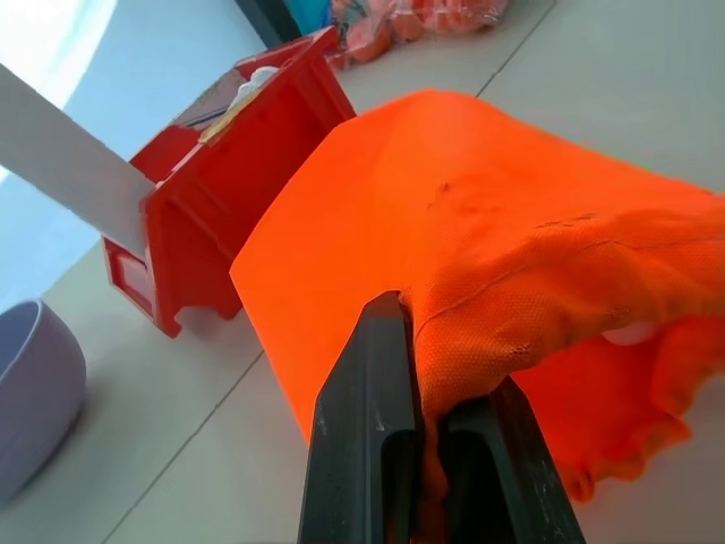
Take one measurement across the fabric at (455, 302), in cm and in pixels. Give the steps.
Real size ≈ 15.8 cm
Edge pixels: (258, 224), (691, 395)
Size in pixels = √((691 − 258)² + (395 − 224)²) = 466 px
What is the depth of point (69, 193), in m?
0.211
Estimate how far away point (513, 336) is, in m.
0.061
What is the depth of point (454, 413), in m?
0.061
